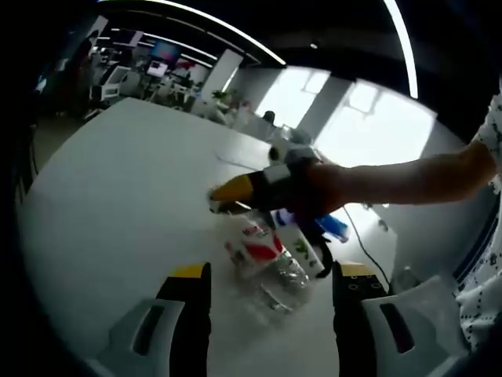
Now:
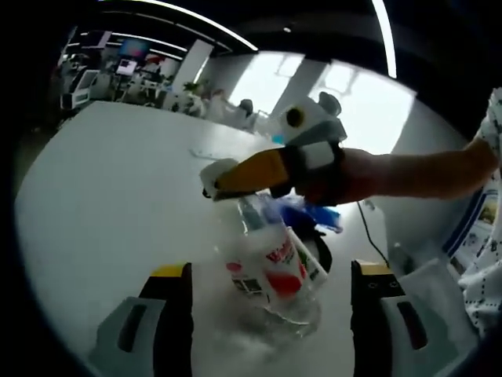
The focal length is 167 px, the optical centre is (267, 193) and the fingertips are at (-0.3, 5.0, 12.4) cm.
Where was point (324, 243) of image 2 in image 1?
[328, 248]
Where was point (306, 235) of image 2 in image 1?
[314, 240]
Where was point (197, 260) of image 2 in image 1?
[214, 259]
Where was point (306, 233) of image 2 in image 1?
[314, 239]
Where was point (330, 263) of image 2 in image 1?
[331, 266]
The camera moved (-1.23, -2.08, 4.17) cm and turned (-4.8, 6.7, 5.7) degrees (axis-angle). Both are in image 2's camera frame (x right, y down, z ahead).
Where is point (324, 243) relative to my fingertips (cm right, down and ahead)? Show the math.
Same point in image 1: (328, 248)
Lens distortion: too large to triangulate
Depth ≈ 31.7 cm
Right of the camera ≈ 11.7 cm
Down from the camera ≈ 10.2 cm
Offset = (right, down, depth) − fingertips = (11.7, 10.2, 31.7) − (-0.3, 5.0, 12.4) = (12.0, 5.2, 19.3) cm
Between the fingers? no
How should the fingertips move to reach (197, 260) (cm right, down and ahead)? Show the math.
Same point in image 1: (214, 259)
Lens distortion: too large to triangulate
Depth ≈ 17.3 cm
Right of the camera ≈ -8.3 cm
Down from the camera ≈ 7.9 cm
Offset = (right, down, depth) − fingertips = (-8.3, 7.9, 17.3) − (-0.3, 5.0, 12.4) = (-8.0, 2.9, 4.9) cm
Between the fingers? no
